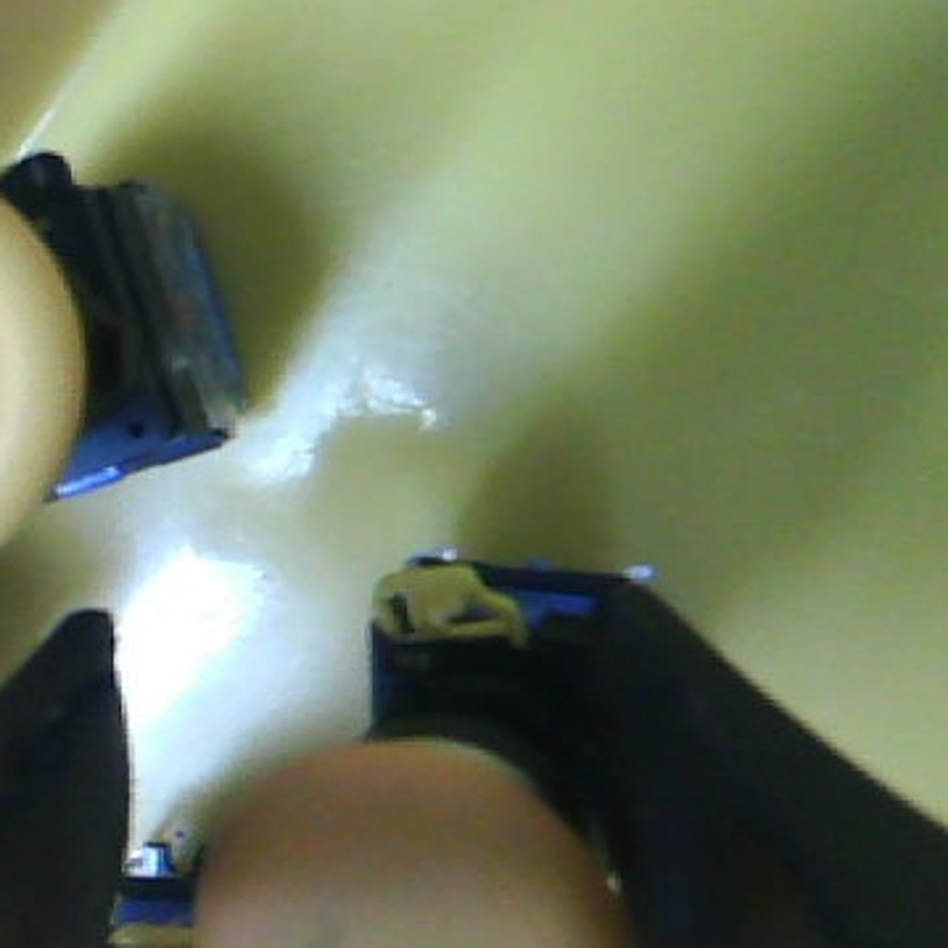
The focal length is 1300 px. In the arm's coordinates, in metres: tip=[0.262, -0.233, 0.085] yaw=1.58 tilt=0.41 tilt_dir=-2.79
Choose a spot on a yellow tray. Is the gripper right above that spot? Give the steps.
Yellow tray: at (677, 138)
Where the gripper would land: (376, 701)
Error right in the picture ≈ 0.034 m
Error up in the picture ≈ 0.062 m
Picture right, in the arm's axes = (cos(yaw), sin(yaw)) = (cos(1.58), sin(1.58)) = (-0.009, 1.000)
Picture up, in the arm's axes = (-sin(yaw), cos(yaw)) = (-1.000, -0.009)
Move = error right * picture right + error up * picture up = 0.034 * (-0.009, 1.000) + 0.062 * (-1.000, -0.009) = (-0.062, 0.033) m
Target = tip + move = (0.262, -0.233) + (-0.062, 0.033) = (0.200, -0.200) m
Distance to move = sqrt((-0.062)^2 + 0.033^2) = 0.070 m
Lined up (within 0.02 m)? 0.070 >= 0.02, so no
